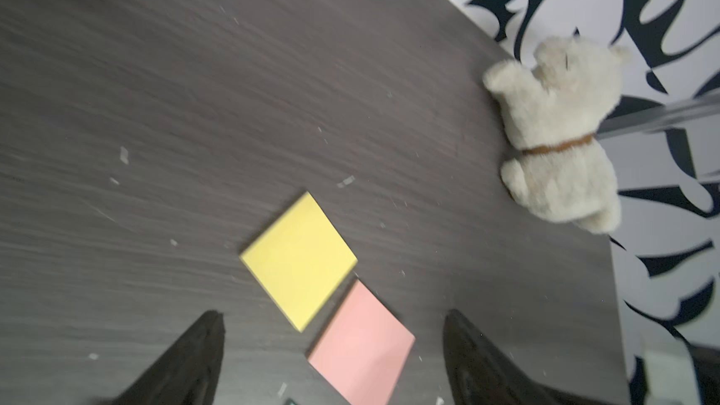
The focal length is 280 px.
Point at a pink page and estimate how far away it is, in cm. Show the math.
Location: (359, 355)
Endpoints: (333, 386), (398, 321)
Apparent span = √((398 − 333)² + (386 − 321)²) = 92 px
Physical span ≈ 8.3 cm
Depth = focal length × physical span ÷ apparent span = 280 × 8.3 ÷ 92 = 25.3 cm
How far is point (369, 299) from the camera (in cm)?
27.0
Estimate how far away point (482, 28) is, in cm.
50.1
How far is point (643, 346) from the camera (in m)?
0.563
